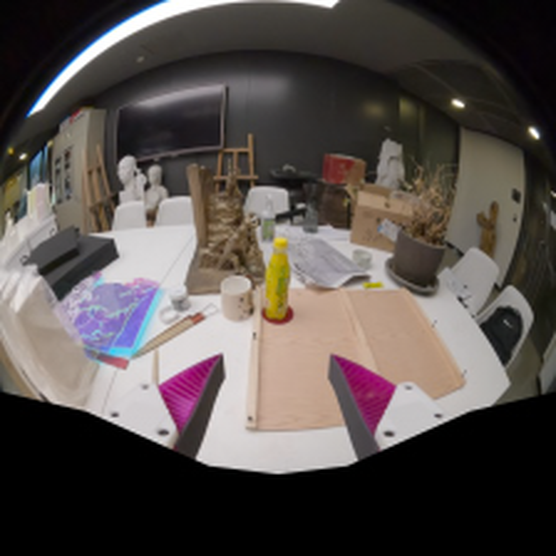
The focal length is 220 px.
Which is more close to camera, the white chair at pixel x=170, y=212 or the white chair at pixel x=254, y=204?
Looks like the white chair at pixel x=170, y=212.
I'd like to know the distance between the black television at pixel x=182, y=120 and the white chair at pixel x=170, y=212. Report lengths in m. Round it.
roughly 1.38 m
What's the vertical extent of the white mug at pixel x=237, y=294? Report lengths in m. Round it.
It stands 0.09 m high.
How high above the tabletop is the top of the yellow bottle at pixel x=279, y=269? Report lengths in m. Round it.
It reaches 0.22 m.
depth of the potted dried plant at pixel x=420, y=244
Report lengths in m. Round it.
0.66 m, roughly.
